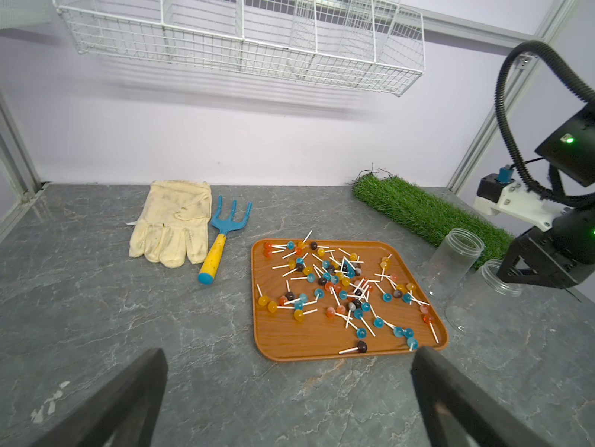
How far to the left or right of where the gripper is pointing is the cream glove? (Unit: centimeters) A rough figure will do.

left by 21

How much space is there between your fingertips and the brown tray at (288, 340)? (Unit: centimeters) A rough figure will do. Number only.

28

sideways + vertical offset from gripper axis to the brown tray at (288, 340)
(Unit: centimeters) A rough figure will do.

right by 1; down by 21

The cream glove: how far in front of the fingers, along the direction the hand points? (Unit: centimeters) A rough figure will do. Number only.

33

